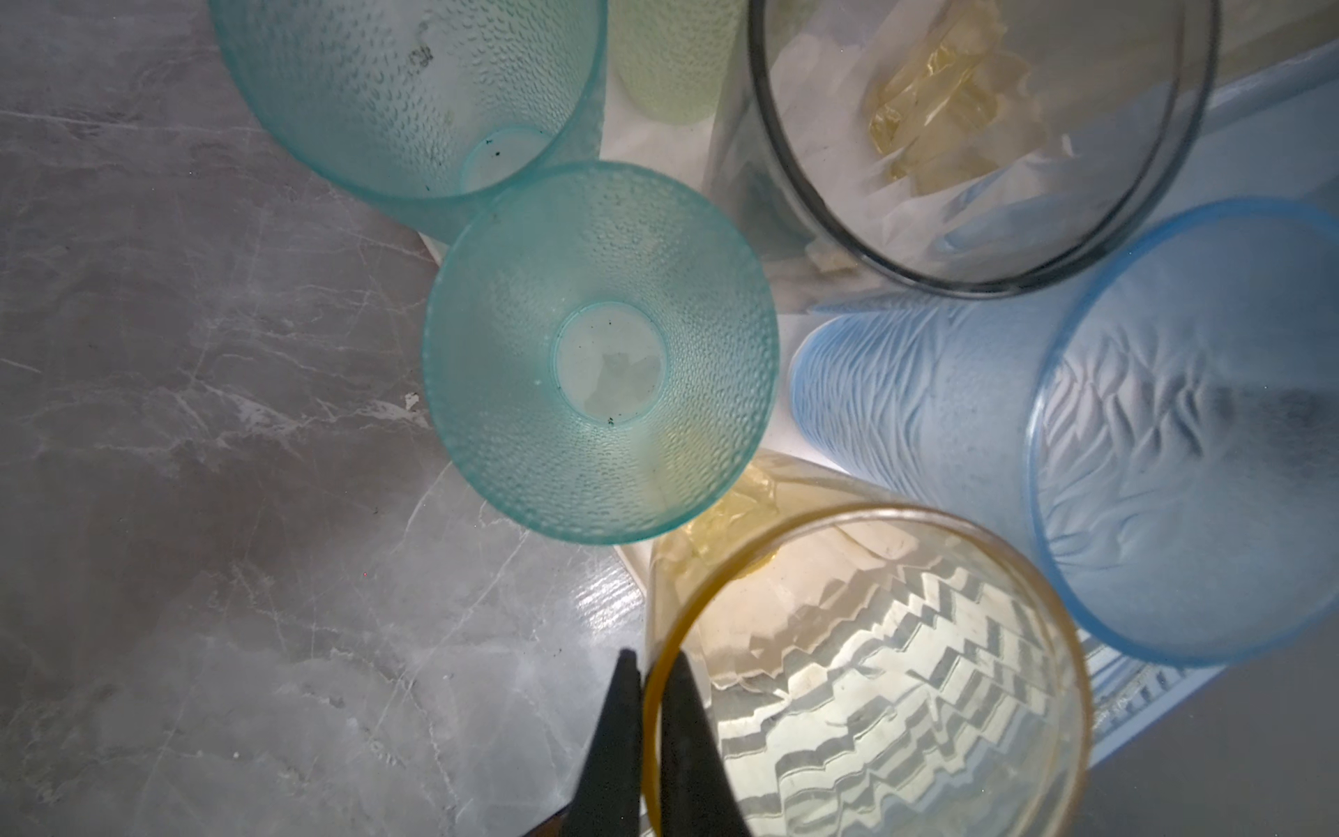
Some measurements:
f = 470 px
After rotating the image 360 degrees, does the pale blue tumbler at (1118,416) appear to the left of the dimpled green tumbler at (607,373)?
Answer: No.
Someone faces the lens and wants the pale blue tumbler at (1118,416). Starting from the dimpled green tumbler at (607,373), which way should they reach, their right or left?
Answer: Left.
